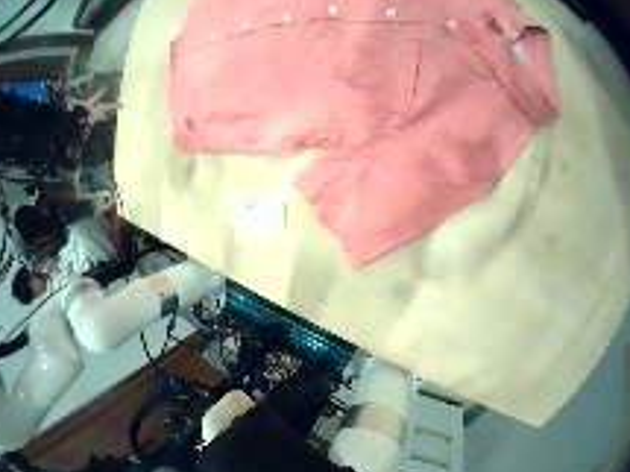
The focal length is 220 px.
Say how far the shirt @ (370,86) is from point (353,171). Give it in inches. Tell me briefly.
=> approx 4.3 in
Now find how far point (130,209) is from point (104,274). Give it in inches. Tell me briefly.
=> It's about 39.1 in.
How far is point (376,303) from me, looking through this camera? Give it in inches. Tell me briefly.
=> 11.9 in from the camera.
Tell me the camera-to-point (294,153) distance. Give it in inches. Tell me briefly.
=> Depth: 12.1 in.
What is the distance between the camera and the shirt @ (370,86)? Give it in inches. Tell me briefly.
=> 9.8 in from the camera.
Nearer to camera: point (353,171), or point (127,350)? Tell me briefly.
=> Looks like point (353,171).
